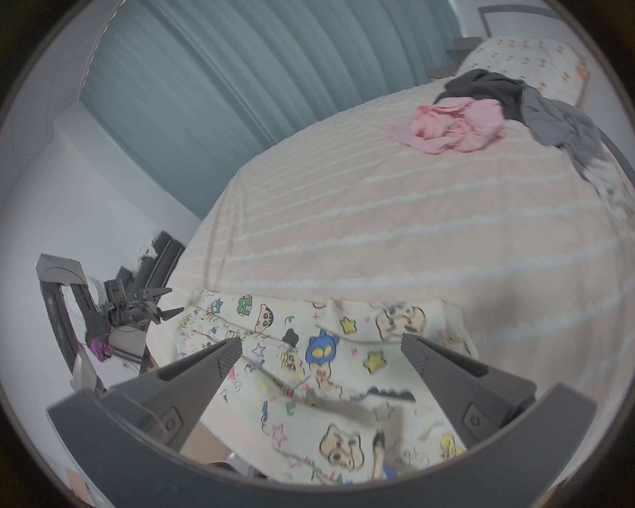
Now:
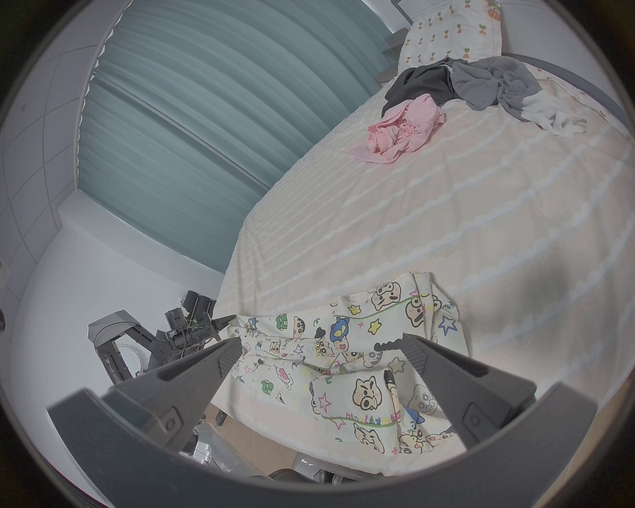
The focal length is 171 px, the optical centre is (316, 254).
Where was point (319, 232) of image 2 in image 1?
[321, 204]
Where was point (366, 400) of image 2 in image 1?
[338, 453]
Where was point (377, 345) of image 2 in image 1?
[373, 390]
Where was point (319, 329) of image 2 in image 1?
[291, 332]
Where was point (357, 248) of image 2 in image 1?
[367, 240]
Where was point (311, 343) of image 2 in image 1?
[277, 347]
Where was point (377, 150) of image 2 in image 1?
[421, 134]
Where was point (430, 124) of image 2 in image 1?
[491, 132]
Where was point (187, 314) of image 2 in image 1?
[155, 254]
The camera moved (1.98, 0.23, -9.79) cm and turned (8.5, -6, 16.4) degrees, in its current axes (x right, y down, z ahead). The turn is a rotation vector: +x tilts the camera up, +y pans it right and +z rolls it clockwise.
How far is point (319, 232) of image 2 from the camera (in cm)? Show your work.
Match in image 1: (321, 204)
Lens distortion: small
Without the rotation = (321, 204) rotated by (-8.5, 6, -16.4) degrees = (328, 228)
Parallax in x = 328 − 319 = 9 px, too small to triangulate
Estimated depth ≈ 49.3 cm
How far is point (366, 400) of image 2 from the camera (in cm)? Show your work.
Match in image 1: (338, 453)
Lens distortion: too large to triangulate
Estimated depth ≈ 16.0 cm
